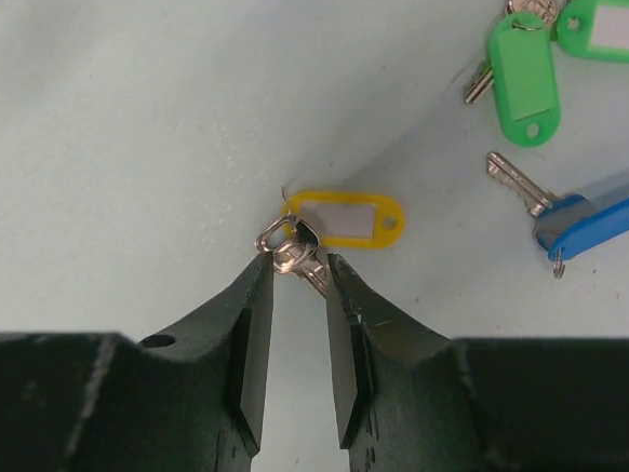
If the blue-tagged key @ (570, 226) were nudged slightly leftward in the image, would it get farther sideways from the yellow plastic key tag @ (356, 220)?
No.
To make more packing room between the gripper and the blue-tagged key @ (570, 226), which direction should the blue-tagged key @ (570, 226) be pushed, as seen from the camera, right or left?
Right.
